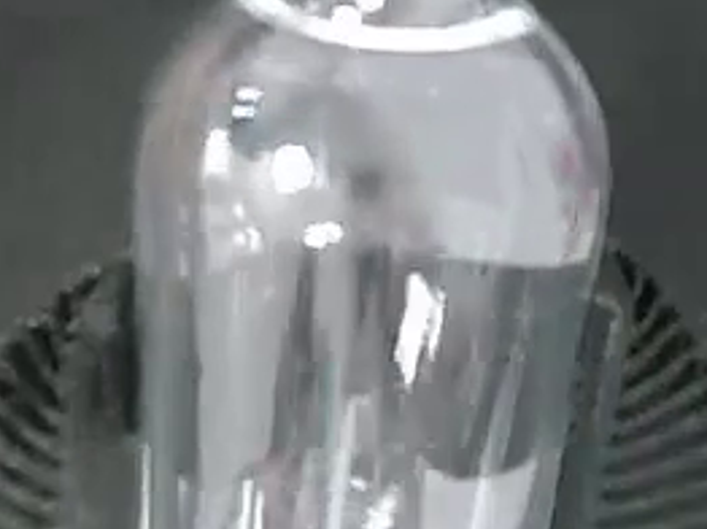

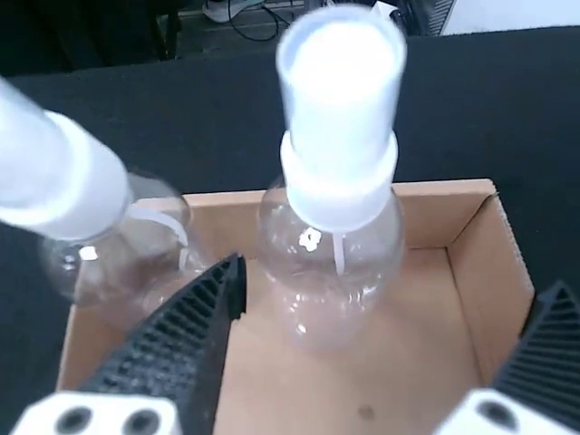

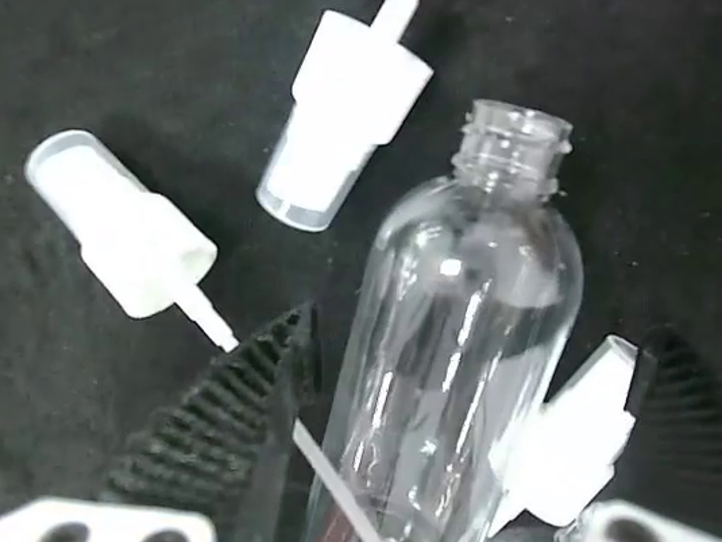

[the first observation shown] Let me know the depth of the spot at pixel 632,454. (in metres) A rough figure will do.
~0.10 meters
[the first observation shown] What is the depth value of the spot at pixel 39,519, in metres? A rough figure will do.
~0.10 meters
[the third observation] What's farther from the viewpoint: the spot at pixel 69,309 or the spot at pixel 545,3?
the spot at pixel 69,309
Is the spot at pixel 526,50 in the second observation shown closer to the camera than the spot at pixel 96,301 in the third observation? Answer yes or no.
no
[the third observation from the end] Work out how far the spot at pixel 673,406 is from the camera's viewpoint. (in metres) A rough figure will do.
~0.11 meters
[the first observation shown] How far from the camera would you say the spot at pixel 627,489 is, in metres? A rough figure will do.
~0.10 meters
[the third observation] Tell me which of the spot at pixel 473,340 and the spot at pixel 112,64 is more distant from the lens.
the spot at pixel 112,64
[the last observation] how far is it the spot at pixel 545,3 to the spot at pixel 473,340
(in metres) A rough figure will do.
~0.07 meters
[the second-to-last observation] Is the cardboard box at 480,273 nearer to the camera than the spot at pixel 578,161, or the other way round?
the cardboard box at 480,273
